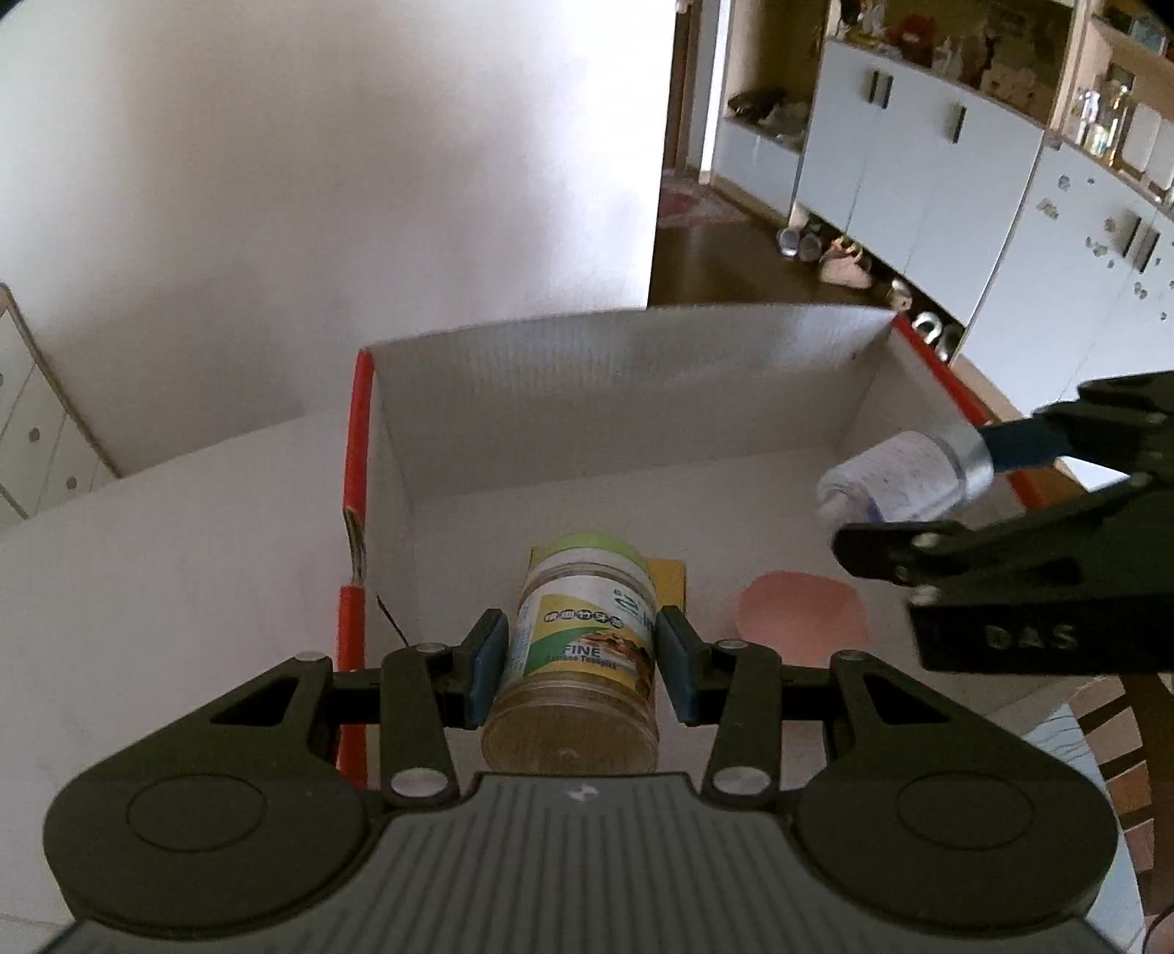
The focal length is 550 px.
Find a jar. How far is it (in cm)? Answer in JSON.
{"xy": [580, 646], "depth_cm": 12.0}
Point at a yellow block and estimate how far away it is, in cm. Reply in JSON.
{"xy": [672, 580], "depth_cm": 23.2}
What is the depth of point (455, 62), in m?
0.66
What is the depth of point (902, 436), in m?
0.16
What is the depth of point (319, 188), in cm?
72.9
